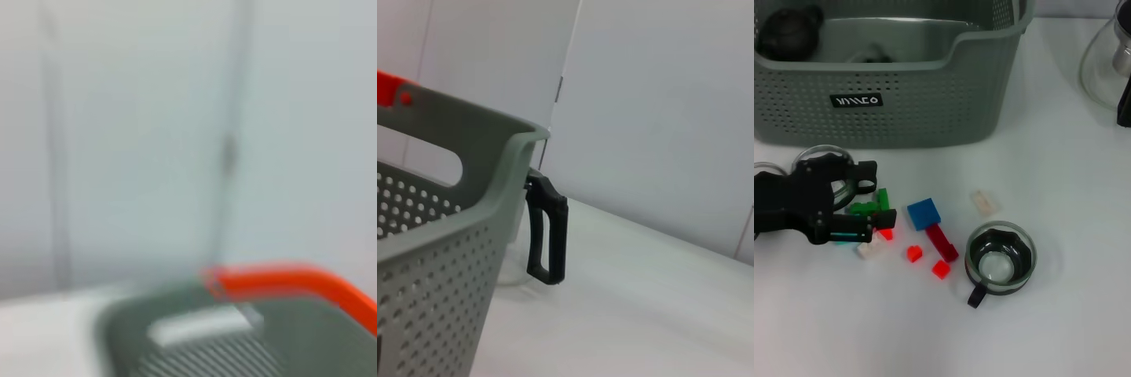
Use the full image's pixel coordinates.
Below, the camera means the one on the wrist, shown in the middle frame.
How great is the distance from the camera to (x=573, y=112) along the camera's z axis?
0.929 meters

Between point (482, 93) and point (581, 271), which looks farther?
point (482, 93)

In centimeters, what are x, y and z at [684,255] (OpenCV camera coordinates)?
(18.8, 10.5, 78.4)

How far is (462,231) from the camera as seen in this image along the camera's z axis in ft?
0.762

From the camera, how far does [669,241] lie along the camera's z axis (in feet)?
2.727

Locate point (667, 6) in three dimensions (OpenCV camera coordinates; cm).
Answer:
(17.1, -30.6, 84.8)

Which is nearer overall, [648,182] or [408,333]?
[408,333]

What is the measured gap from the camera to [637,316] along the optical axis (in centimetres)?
54.1

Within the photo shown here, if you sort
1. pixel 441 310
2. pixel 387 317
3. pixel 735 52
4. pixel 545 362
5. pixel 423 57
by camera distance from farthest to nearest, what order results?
pixel 735 52
pixel 423 57
pixel 545 362
pixel 441 310
pixel 387 317

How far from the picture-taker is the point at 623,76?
2.916 ft

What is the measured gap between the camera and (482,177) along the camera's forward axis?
13.84 inches

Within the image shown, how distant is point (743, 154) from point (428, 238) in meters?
0.730

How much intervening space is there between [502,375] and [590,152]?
587 millimetres

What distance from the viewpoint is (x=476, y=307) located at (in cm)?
30.4

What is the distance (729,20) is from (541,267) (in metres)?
0.542

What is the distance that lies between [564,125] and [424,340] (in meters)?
0.722

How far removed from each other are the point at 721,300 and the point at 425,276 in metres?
0.508

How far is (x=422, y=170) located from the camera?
2.090 feet

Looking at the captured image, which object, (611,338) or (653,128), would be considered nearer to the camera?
(611,338)

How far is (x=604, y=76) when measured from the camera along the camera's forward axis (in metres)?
0.900

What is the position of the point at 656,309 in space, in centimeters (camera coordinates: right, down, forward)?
(10.4, 13.9, 56.9)

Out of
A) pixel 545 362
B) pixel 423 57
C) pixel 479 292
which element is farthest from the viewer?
pixel 423 57

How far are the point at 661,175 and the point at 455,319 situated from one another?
0.662m
